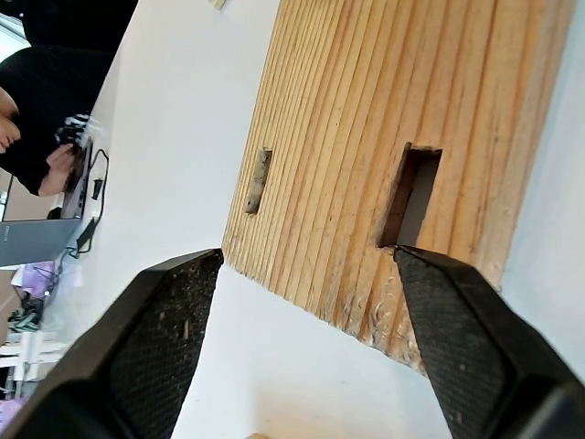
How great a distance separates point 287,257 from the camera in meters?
0.148

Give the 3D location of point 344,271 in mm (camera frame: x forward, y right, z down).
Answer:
(122, 19, 15)

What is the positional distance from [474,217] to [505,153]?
0.022 m

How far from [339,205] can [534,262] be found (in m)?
0.073

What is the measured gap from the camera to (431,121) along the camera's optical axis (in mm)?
106

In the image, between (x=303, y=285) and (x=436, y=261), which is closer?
(x=436, y=261)

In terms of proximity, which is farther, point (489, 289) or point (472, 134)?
point (472, 134)

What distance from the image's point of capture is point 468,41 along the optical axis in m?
0.101

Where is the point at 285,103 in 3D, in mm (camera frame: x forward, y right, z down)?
(172, -9, -83)

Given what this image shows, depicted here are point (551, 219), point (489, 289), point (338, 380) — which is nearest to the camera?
point (489, 289)

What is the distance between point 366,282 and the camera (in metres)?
0.113

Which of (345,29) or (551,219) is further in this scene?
(345,29)

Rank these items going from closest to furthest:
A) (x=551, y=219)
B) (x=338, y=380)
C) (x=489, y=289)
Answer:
(x=489, y=289)
(x=551, y=219)
(x=338, y=380)

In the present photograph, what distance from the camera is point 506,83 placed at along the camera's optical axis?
91 millimetres

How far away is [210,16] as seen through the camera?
31.7 centimetres

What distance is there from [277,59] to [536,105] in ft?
0.504

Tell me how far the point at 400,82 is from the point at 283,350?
0.143 meters

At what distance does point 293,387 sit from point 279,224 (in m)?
0.087

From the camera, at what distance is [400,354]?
9.9cm

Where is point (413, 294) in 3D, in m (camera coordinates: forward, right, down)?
(0.082, 0.033, 0.017)

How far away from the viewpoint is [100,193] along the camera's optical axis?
22.06 inches

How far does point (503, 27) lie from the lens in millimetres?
94
